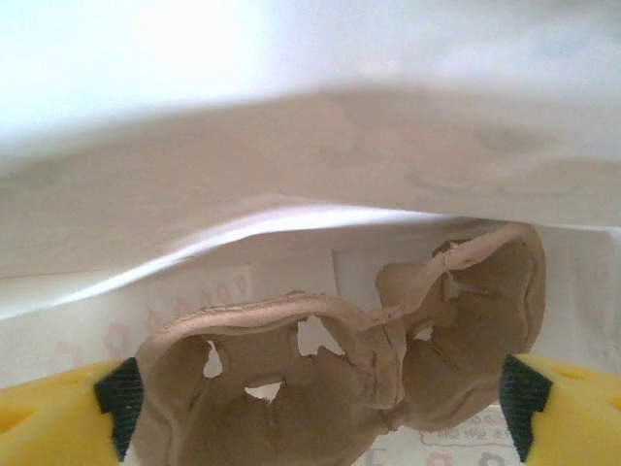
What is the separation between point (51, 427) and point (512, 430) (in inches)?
3.75

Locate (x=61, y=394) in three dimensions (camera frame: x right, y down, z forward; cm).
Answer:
(-4.7, 2.9, 7.1)

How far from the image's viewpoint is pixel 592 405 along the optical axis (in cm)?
6.5

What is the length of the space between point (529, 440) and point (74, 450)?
0.300 ft

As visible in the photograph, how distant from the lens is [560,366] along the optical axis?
0.08m

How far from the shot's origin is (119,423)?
0.09 metres

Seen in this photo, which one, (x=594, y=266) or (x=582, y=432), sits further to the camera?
(x=594, y=266)

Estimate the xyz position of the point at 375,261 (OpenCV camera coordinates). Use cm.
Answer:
(4.3, 1.6, 25.4)

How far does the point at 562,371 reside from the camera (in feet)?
0.26

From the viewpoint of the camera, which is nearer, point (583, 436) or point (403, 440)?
point (583, 436)

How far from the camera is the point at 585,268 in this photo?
224 millimetres

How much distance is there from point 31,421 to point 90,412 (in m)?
0.01

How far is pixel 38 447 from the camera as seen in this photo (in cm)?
6.1

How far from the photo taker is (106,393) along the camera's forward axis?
0.08 meters

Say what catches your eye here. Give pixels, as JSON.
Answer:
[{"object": "brown pulp cup carrier", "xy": [340, 379]}]

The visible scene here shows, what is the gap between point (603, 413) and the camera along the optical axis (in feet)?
0.21
